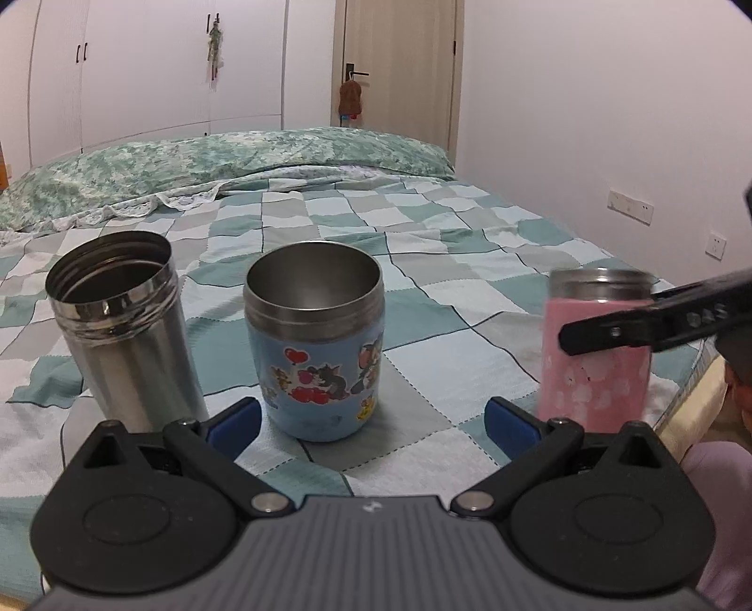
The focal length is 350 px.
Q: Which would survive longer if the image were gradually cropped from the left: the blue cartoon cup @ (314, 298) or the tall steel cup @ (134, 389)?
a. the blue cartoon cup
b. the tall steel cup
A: a. the blue cartoon cup
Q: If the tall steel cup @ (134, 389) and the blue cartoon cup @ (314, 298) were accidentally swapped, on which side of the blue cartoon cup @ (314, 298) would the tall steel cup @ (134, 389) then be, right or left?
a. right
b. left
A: a. right
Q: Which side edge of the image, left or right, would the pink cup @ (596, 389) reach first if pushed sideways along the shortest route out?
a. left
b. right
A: b. right
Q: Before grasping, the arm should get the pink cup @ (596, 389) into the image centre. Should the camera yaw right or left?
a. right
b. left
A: a. right
